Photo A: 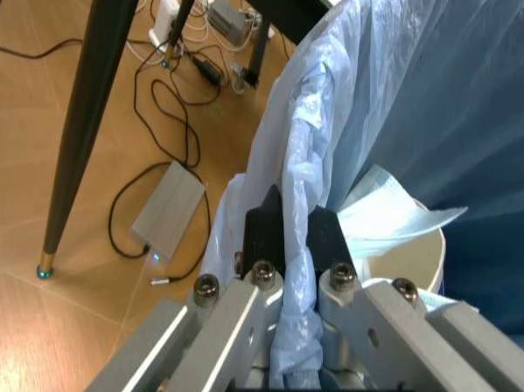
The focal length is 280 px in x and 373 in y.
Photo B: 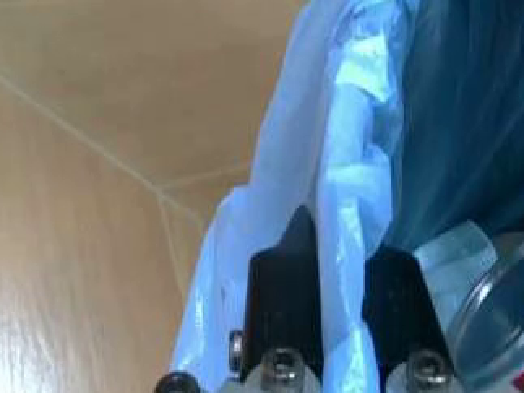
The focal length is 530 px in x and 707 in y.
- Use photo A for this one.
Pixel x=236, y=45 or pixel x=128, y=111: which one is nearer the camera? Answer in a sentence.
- Comparing pixel x=236, y=45 with pixel x=128, y=111, the nearer to the camera is pixel x=128, y=111.
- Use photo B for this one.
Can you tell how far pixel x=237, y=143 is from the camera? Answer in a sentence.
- The estimated depth of pixel x=237, y=143 from the camera is 429 millimetres.
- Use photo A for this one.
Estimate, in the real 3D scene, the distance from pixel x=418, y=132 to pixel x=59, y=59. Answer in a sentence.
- In the real scene, pixel x=418, y=132 and pixel x=59, y=59 are separated by 1141 millimetres, point to point.
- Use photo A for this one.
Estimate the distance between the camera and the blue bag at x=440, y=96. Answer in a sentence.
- Seen from the camera, the blue bag at x=440, y=96 lies at a depth of 184 millimetres.
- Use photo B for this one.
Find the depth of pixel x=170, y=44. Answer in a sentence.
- From the look of it, pixel x=170, y=44 is 444 millimetres from the camera.
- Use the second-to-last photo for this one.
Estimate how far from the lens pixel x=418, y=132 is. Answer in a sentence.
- From the look of it, pixel x=418, y=132 is 199 millimetres from the camera.
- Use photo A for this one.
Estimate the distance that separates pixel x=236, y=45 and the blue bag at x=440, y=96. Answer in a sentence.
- Taking depth into account, pixel x=236, y=45 and the blue bag at x=440, y=96 are 1453 millimetres apart.
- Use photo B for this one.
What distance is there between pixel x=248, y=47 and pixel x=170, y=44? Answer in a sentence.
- The distance separating pixel x=248, y=47 and pixel x=170, y=44 is roughly 68 millimetres.
